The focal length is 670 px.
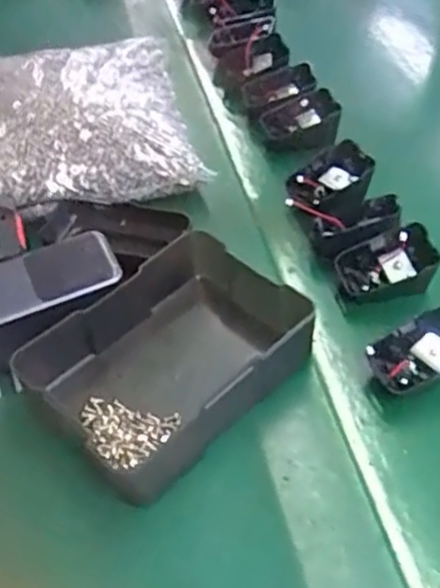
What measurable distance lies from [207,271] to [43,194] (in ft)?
0.48

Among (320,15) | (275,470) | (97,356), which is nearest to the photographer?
(275,470)

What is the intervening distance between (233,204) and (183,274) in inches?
3.89

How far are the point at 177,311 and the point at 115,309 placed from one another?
4.4 cm

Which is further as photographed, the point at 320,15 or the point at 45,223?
the point at 320,15

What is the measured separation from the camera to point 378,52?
44.00 inches

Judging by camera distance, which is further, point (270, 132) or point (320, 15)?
point (320, 15)

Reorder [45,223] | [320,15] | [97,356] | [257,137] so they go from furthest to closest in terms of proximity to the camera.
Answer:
[320,15]
[257,137]
[45,223]
[97,356]

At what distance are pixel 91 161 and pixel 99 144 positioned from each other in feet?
0.05

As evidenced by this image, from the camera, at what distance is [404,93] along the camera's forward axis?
118.1 cm

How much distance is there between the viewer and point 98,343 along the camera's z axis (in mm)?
457

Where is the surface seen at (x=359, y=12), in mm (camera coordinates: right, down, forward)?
(220, -441, 1065)

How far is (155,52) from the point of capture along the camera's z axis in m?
0.68

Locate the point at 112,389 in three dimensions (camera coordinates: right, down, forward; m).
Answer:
(-0.071, 0.063, 0.440)

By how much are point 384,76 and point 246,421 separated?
926mm

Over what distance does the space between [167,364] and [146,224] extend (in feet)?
0.41

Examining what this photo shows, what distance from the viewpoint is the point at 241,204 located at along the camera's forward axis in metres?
0.56

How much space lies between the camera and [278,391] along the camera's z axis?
41.8cm

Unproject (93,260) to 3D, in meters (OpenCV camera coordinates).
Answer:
(-0.084, -0.022, 0.449)

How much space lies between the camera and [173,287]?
1.587ft

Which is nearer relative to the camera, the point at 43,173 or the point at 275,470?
the point at 275,470

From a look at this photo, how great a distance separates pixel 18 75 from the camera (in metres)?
0.64

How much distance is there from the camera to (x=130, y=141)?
0.54 m
